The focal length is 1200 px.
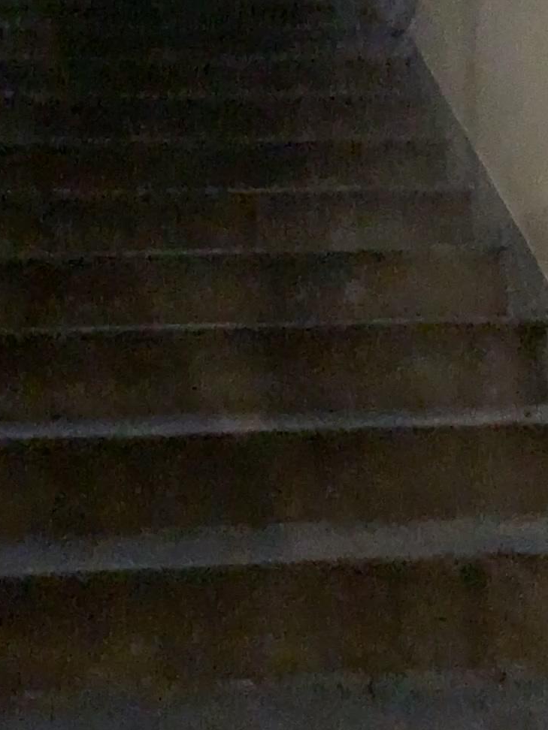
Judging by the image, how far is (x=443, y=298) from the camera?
2673 mm

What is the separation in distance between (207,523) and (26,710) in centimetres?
47

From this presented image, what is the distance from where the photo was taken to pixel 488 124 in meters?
2.99

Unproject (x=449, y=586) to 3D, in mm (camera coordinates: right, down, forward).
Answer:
(267, 337, 1828)

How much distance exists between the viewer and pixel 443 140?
3.58m

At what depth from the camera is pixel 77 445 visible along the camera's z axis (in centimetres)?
217

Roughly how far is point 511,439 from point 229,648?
72 centimetres

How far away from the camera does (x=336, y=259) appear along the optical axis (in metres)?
2.91

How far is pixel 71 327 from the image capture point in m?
2.58

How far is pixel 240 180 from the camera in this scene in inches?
133

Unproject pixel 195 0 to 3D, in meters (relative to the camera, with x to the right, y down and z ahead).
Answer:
(-0.31, -1.45, 4.79)

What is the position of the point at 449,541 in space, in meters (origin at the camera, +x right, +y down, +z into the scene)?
(0.28, 0.28, 1.90)

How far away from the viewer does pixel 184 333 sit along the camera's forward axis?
256 cm

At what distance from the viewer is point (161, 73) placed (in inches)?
162
